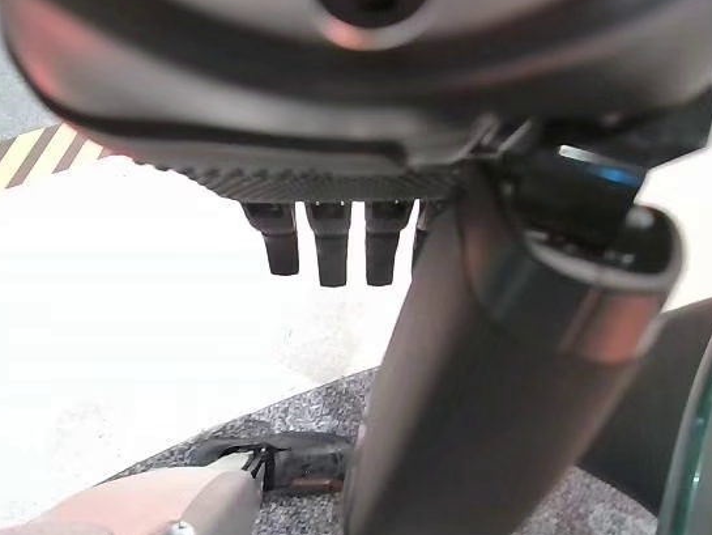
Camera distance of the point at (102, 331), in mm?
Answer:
About 499 millimeters
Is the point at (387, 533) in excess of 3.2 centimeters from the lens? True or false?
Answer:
True
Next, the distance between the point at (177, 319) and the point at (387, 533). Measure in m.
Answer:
About 0.506 meters
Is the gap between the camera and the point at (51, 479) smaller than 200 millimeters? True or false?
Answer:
False
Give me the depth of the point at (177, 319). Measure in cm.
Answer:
About 51.5 centimeters
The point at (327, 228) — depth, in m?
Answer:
About 0.153 meters
